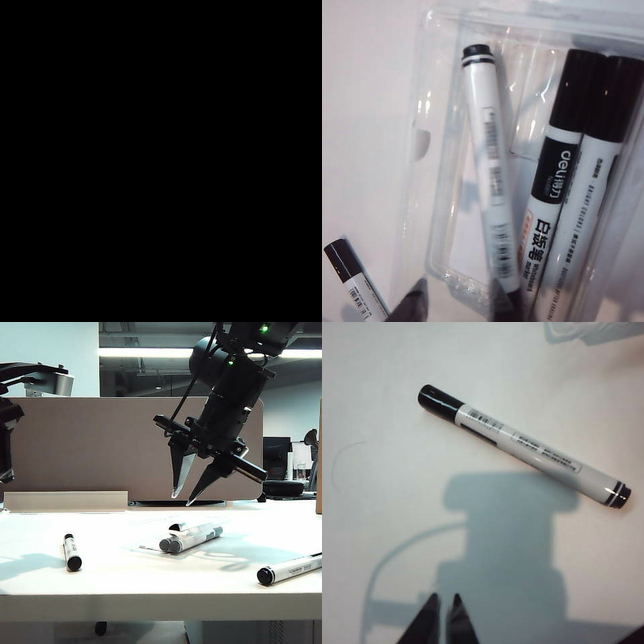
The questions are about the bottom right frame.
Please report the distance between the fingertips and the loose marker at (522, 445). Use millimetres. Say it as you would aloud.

One hundred twelve millimetres

